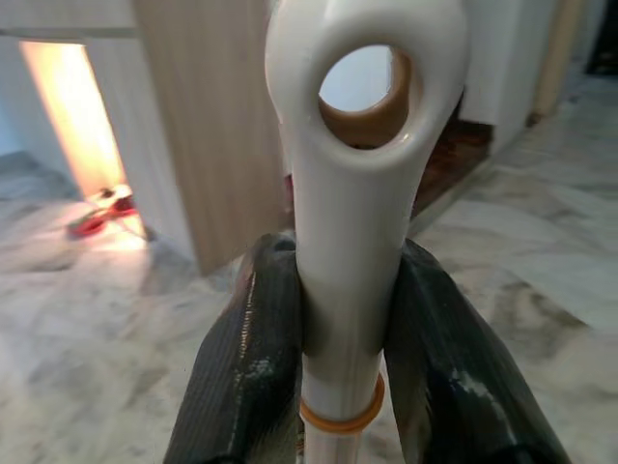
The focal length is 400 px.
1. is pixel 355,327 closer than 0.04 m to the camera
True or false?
false
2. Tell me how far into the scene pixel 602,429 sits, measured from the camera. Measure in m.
roughly 0.852 m
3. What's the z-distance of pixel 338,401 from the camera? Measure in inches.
roughly 3.8 in
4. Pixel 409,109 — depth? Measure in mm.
roughly 63 mm
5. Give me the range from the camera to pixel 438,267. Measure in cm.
roughly 7.9 cm
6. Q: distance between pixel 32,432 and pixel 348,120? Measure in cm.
roughly 115.2 cm
